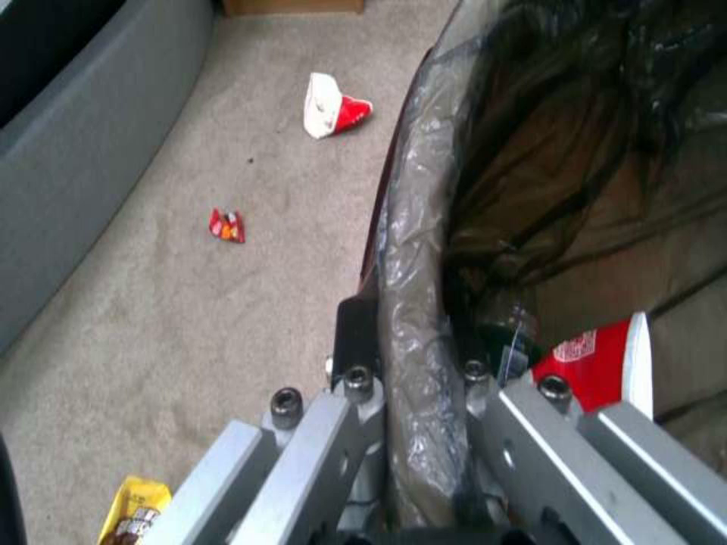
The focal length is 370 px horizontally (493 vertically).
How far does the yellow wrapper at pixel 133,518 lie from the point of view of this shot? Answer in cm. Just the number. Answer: 47.2
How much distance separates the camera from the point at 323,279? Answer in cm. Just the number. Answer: 65.3
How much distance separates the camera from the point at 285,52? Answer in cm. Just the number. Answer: 101.3
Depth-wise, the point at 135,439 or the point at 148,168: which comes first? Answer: point at 135,439
